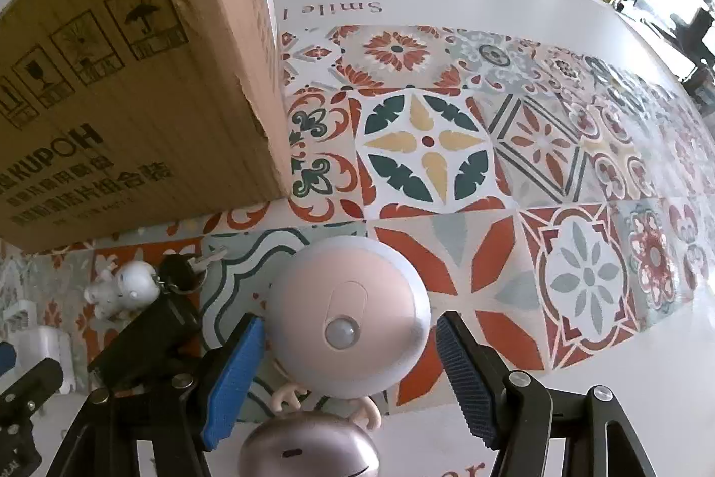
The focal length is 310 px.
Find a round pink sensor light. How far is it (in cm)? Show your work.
Location: (349, 319)
Endpoints: (269, 296), (427, 337)
Size in pixels = sqrt((427 - 269)**2 + (337 - 296)**2) = 163 px
Physical size ~ 6.6 cm
Depth = focal length * physical size / size in pixels = 310 * 6.6 / 163 = 12.6 cm
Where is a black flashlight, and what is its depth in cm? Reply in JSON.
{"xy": [143, 344], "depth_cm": 11.4}
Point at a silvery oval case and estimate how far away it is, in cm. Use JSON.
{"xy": [309, 465], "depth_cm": 9.7}
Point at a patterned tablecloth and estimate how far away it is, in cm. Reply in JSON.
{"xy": [445, 152], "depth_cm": 17.9}
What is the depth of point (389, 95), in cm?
19.6
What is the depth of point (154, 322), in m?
0.12
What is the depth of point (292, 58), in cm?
21.3
